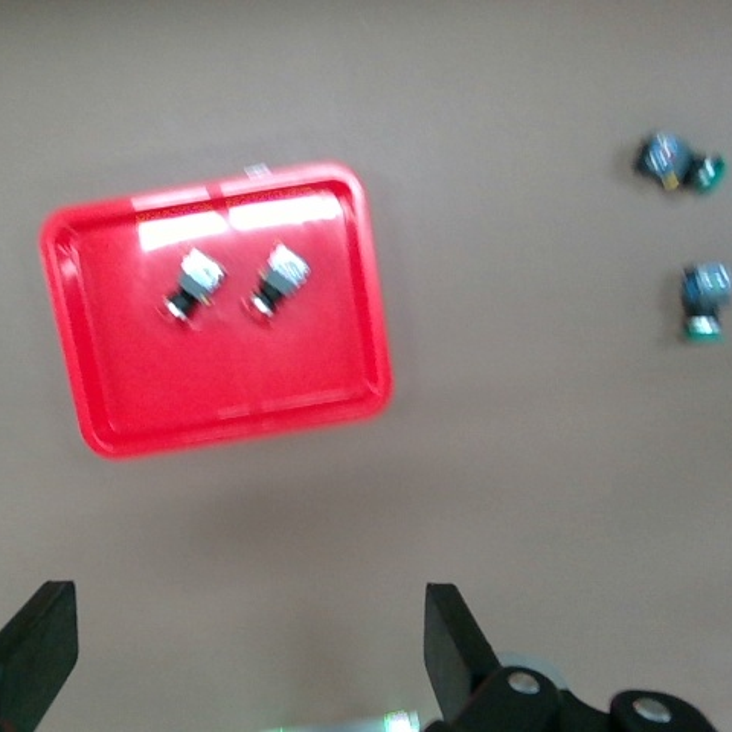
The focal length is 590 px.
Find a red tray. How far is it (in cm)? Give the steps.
Pixel: (157, 382)
Edges: (61, 339), (378, 283)
Size in the image = sqrt((378 - 61)^2 + (339 - 283)^2) = 322 px
Real size: about 33.4 cm
Depth = focal length * real size / size in the image = 590 * 33.4 / 322 = 61.2 cm
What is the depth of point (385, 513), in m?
0.684
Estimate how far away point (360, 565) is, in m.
0.693
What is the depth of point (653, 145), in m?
0.603
